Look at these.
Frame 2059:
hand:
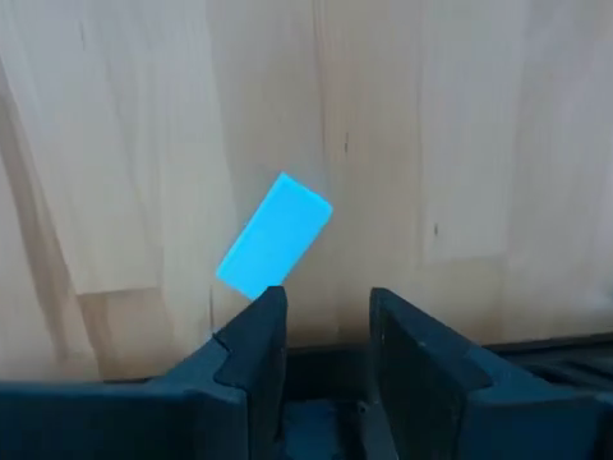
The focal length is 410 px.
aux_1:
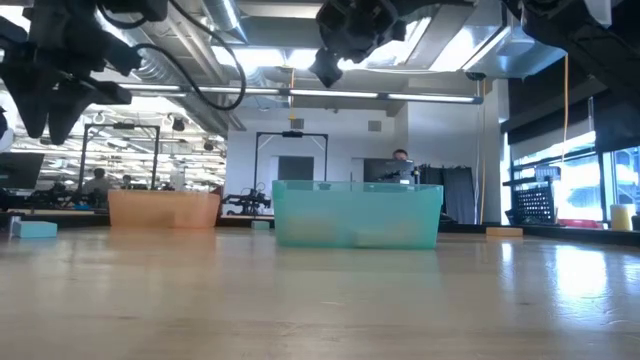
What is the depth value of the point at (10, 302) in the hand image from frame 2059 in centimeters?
21.6 centimetres
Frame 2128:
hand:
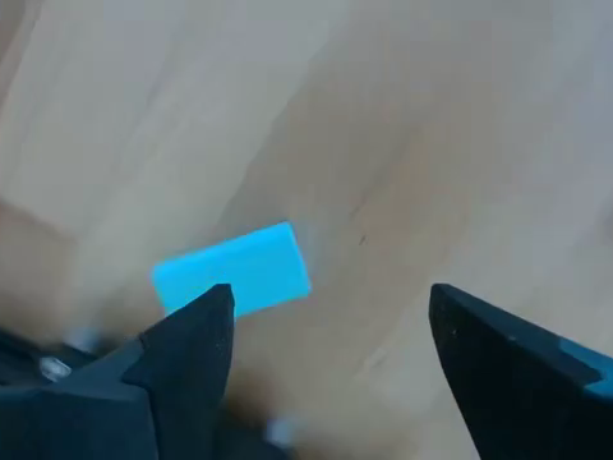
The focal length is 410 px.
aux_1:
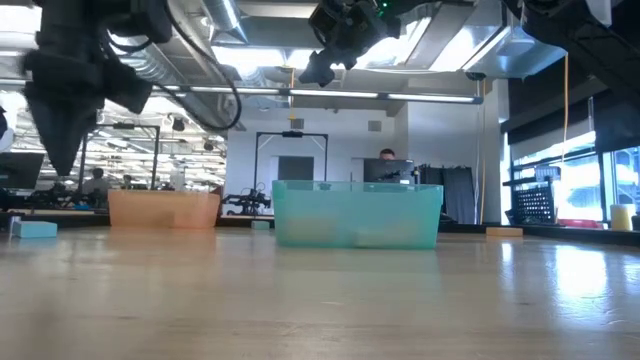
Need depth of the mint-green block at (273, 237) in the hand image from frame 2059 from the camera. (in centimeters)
20.7 centimetres
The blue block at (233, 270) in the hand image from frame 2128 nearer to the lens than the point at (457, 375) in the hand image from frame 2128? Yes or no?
No
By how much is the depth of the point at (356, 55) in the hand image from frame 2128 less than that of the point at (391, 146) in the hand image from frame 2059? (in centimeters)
4.3 centimetres
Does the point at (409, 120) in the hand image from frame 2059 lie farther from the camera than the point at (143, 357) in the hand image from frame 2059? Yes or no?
No
